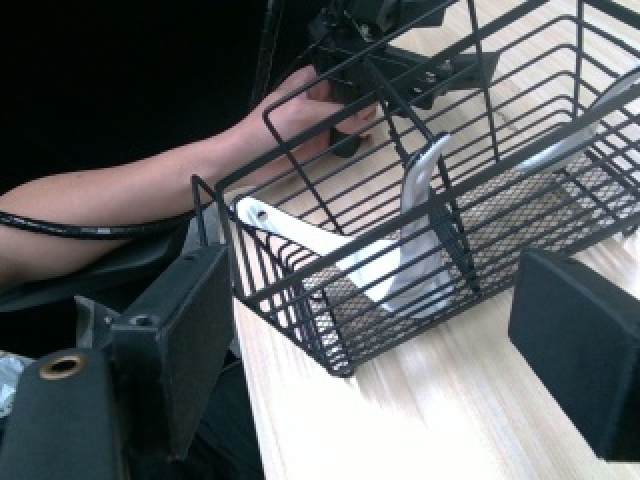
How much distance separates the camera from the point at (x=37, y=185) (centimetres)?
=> 37.6
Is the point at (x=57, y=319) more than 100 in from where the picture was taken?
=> No
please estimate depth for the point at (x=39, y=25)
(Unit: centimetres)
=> 92.3
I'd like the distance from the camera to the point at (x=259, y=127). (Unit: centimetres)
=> 33.4
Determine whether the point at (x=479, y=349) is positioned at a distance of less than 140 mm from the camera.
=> No
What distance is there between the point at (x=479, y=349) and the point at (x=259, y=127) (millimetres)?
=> 221
